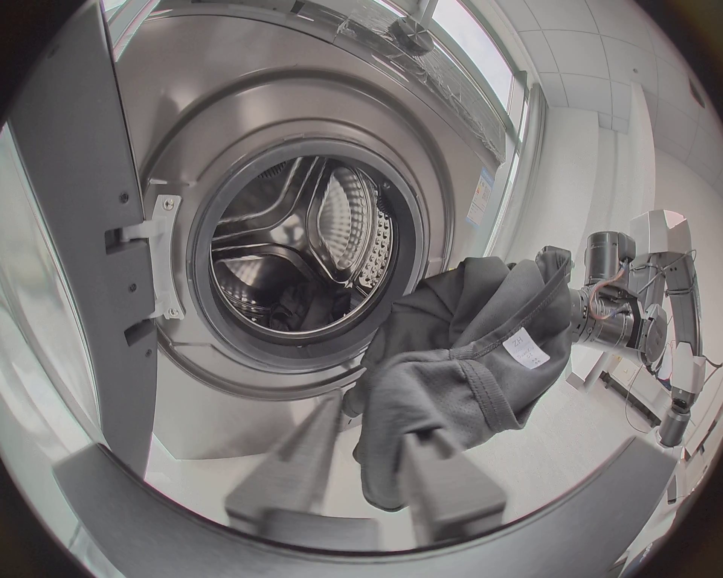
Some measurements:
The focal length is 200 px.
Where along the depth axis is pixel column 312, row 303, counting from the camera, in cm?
About 42.4 centimetres.
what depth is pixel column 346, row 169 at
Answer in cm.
Somewhere near 47.4 centimetres.
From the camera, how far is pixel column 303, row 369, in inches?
Depth: 11.4 inches.
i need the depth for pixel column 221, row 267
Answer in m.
About 0.417 metres.
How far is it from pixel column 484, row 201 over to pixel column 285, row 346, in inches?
Approximately 18.2 inches.
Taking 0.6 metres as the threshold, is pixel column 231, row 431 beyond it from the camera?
Nope.
